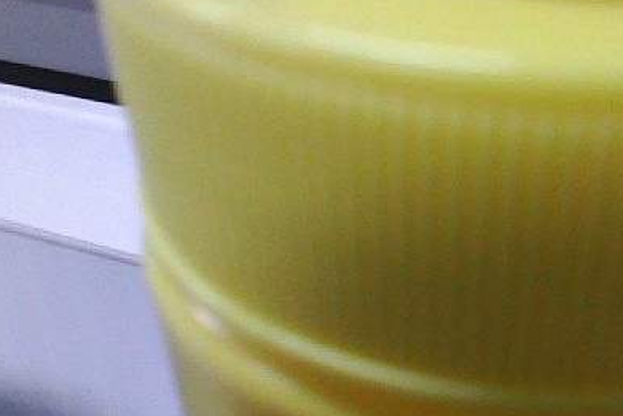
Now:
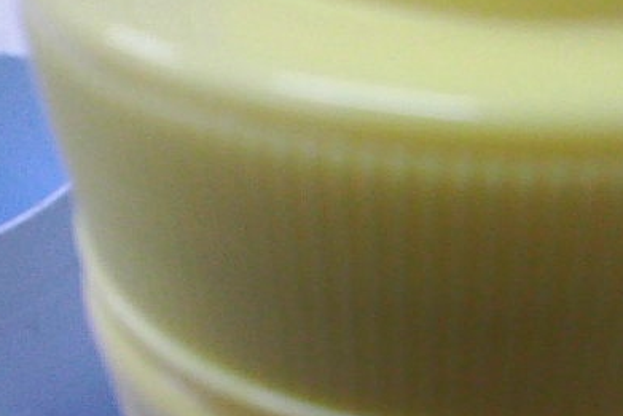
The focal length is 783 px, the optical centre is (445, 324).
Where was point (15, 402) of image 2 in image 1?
out of view
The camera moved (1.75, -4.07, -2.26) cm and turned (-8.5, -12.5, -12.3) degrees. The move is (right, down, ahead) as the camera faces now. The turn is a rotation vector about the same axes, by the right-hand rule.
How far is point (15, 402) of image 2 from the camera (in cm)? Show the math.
Match in image 1: out of view, so can't triangulate
Estimated depth ≈ 18.1 cm
